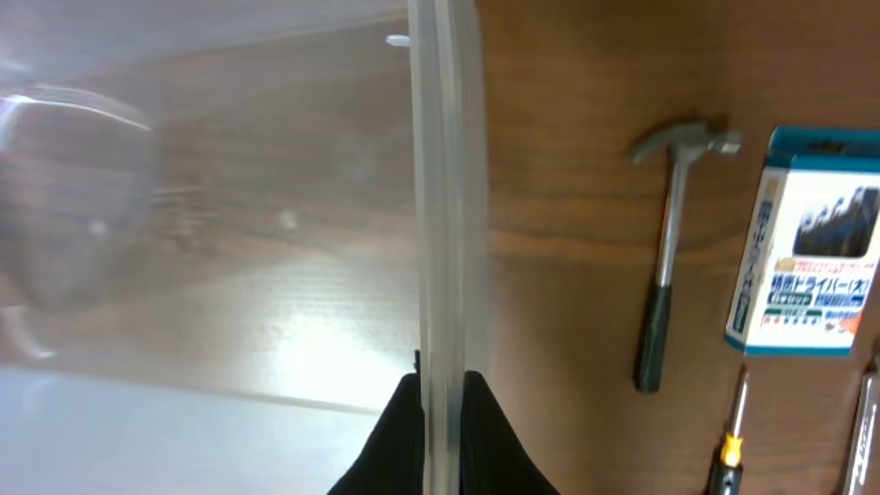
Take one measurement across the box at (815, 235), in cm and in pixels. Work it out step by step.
Actual size ≈ 14.7 cm
Edge pixels: (788, 353), (840, 131)
Size in the image = sqrt((840 - 788)^2 + (353 - 131)^2) = 228 px
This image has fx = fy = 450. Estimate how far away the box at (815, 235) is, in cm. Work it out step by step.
Distance = focal length * actual size / size in the image = 450 * 14.7 / 228 = 29.0 cm
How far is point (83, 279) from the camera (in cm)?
28.0
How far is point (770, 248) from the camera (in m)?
0.277
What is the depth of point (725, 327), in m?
0.313
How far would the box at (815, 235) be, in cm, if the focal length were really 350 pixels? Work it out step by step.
Distance = focal length * actual size / size in the image = 350 * 14.7 / 228 = 22.6 cm
